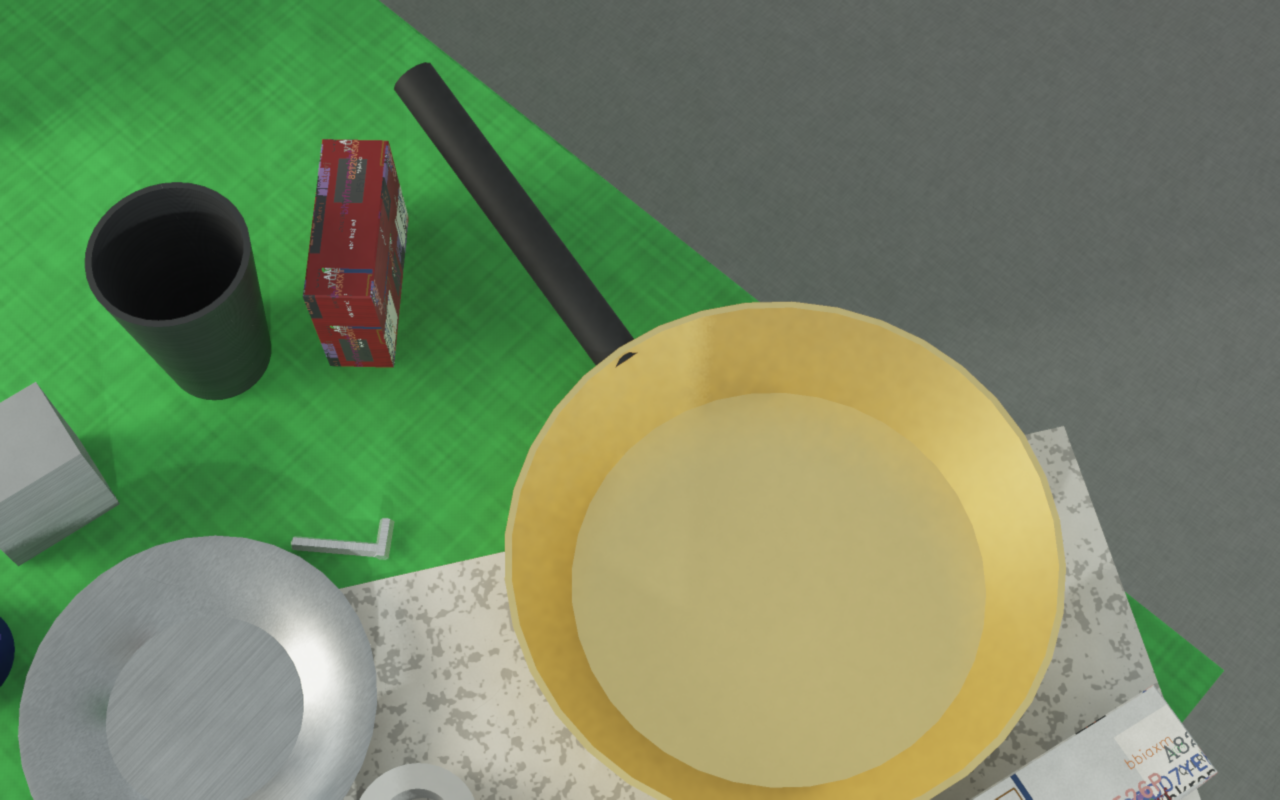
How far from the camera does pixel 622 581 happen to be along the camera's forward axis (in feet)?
2.60

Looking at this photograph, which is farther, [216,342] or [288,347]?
[288,347]

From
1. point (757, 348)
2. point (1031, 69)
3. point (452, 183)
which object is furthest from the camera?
point (1031, 69)

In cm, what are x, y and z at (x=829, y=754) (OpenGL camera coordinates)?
(8.2, -15.3, -75.9)

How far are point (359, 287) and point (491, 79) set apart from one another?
2.927ft

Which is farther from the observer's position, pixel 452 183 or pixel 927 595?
pixel 452 183

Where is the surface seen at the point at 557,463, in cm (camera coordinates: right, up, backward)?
(-3.7, -2.8, -78.6)

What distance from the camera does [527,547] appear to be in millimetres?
767

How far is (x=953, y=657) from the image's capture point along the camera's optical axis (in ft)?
2.54

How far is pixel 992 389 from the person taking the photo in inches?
59.05

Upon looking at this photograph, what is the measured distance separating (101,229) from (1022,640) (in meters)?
0.43

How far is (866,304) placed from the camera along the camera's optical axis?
5.035 ft

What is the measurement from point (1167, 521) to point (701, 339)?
770 millimetres

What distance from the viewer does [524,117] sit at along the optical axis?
902 millimetres

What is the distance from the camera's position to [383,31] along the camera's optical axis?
92.4 centimetres

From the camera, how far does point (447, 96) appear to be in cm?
82.2

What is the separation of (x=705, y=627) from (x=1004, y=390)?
2.551ft
